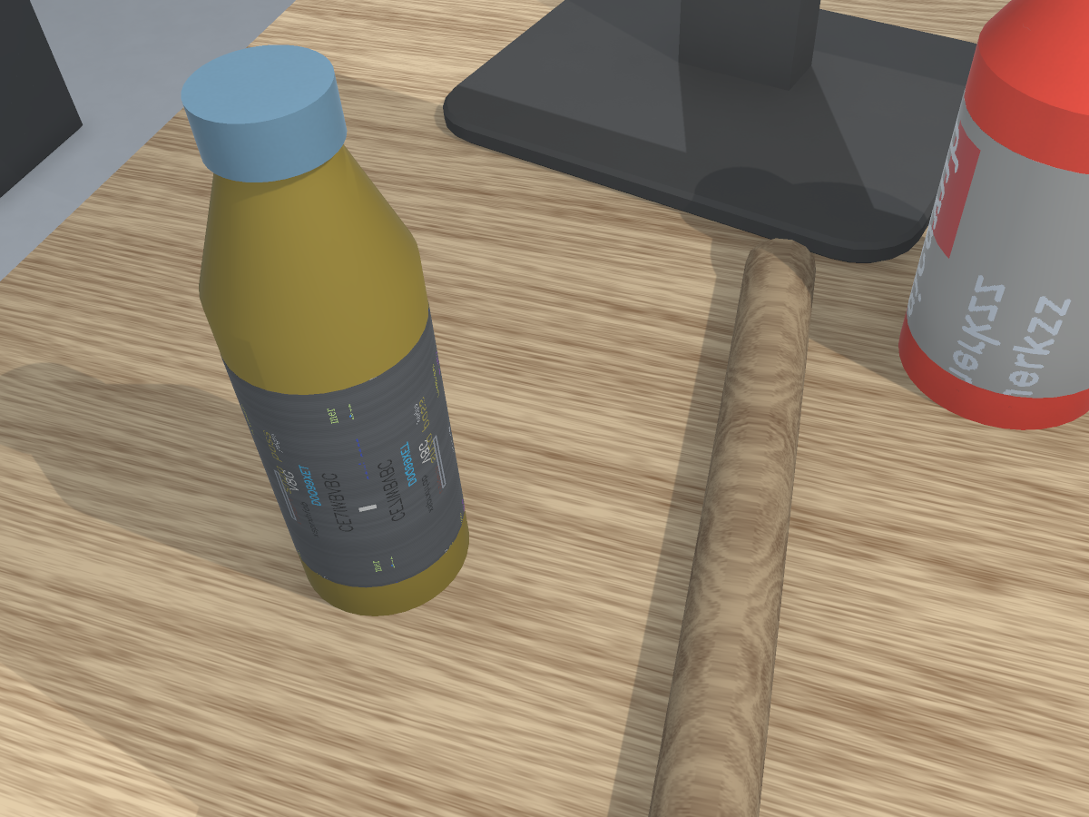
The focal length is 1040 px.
Query: Guess how far the bottle at (326, 333) is from the lens. (in centimetres) Format: JSON
Result: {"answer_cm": 22.2}
Query: Let me know whether the point at (566, 169) is farther from the camera than 20 cm. Format: JSON
Result: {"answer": true}
Query: Report the depth value at the point at (1018, 559). (in centimetres) Format: JSON
Result: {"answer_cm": 30.2}
Query: Does the point at (962, 182) lie farther from the camera than the point at (101, 41)? Format: JSON
Result: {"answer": false}
